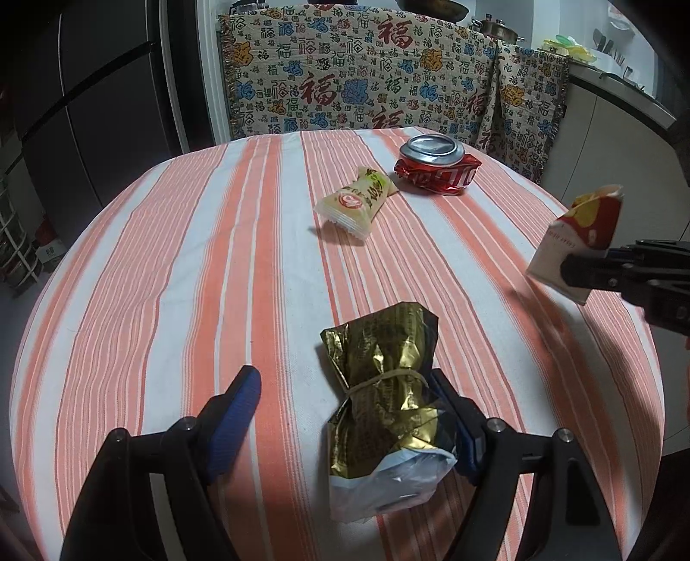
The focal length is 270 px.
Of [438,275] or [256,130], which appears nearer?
[438,275]

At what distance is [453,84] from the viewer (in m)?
0.651

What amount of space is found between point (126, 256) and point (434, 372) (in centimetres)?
26.4

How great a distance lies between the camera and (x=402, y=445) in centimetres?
6.9

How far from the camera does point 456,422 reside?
0.251ft

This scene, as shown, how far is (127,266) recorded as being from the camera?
17.9cm

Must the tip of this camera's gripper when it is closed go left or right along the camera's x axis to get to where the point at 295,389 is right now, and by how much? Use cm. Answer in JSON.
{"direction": "left", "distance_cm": 2.2}

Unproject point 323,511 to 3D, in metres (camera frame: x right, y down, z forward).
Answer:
(-0.007, 0.095, 0.088)

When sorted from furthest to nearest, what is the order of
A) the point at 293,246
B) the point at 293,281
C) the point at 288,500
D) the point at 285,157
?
the point at 285,157 → the point at 293,246 → the point at 293,281 → the point at 288,500

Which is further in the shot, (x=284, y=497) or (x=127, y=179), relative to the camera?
(x=127, y=179)

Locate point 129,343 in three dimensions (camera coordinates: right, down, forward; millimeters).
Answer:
(-146, 32, 137)

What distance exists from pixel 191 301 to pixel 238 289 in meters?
0.035

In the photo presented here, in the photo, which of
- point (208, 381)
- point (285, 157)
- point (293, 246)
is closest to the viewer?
point (208, 381)

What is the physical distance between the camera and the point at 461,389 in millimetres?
123

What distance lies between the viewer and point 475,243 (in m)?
0.195

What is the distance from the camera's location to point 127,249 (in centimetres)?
19.3

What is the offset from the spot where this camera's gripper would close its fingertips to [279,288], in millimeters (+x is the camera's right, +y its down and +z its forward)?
(-38, -41, 35)

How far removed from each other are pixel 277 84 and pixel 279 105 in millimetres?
78

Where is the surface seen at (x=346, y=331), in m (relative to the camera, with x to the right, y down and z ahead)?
(0.003, 0.017, 0.129)

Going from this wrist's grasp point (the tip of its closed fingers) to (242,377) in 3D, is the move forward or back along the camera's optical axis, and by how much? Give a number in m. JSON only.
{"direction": "back", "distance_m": 0.022}

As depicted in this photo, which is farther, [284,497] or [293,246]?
[293,246]

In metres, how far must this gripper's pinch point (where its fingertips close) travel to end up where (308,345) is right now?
0.022

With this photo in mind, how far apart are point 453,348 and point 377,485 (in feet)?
0.310

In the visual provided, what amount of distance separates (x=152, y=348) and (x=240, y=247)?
9.9cm

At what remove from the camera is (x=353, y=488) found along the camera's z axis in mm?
69

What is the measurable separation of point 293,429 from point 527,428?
5.02 inches

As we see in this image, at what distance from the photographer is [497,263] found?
182mm
